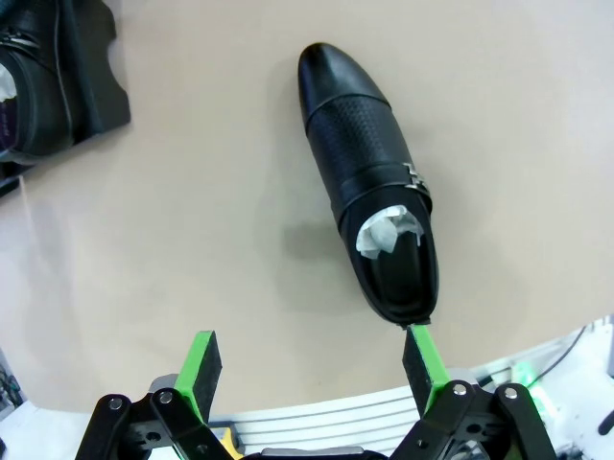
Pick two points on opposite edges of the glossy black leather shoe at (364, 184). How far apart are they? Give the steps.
True span ≈ 7.7 cm
Edges: (329, 196), (415, 168)
Apparent span = √((415 − 329)² + (196 − 168)²) = 90 px
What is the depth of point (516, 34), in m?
0.296
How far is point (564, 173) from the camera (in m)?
0.320
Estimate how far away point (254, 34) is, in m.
0.326
